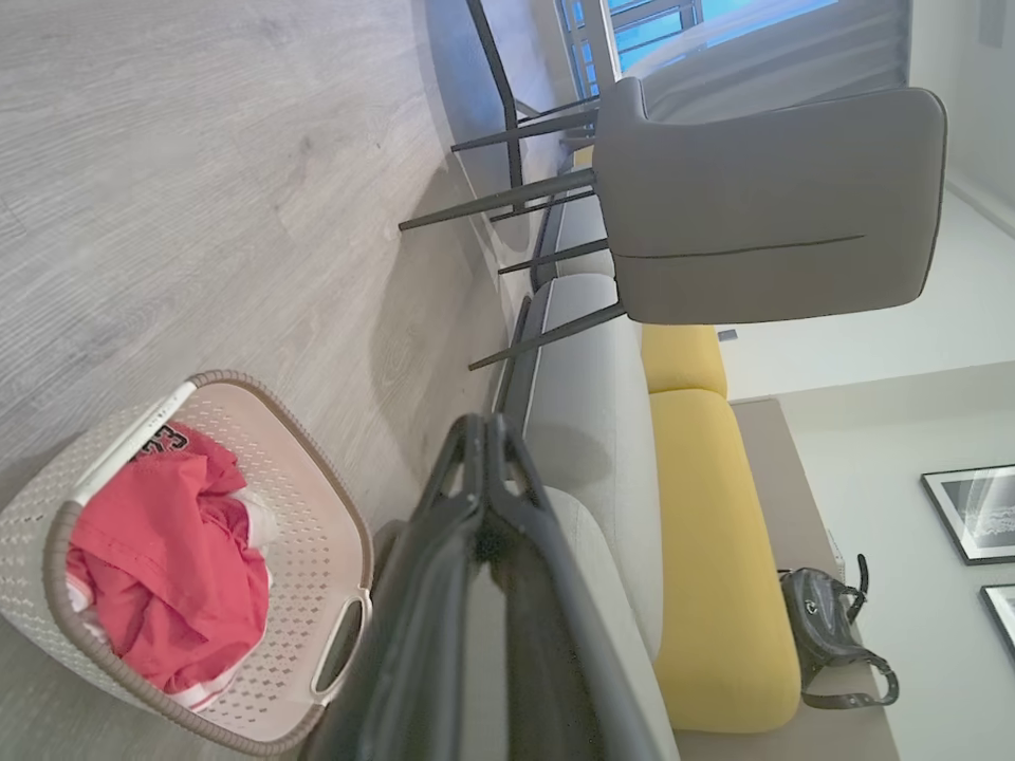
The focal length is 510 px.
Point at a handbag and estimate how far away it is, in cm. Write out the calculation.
Pixel: (828, 634)
Opposite edges: (827, 573), (853, 708)
Apparent size = sqrt((853 - 827)^2 + (708 - 573)^2) = 137 px
Physical size: about 39.0 cm
Depth = focal length * physical size / apparent size = 510 * 39.0 / 137 = 145.2 cm
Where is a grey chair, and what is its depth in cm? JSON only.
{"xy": [766, 201], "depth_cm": 85.8}
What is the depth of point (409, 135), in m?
1.178
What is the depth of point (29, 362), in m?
0.419
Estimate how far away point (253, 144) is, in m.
0.711
